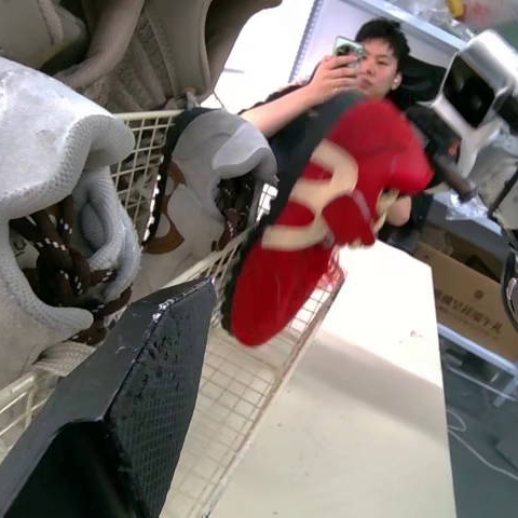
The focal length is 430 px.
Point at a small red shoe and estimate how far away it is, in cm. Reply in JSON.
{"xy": [369, 155], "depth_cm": 21.8}
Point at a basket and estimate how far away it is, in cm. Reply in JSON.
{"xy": [242, 380], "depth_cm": 35.3}
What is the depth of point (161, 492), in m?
0.071
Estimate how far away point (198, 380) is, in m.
0.090
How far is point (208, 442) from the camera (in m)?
0.289
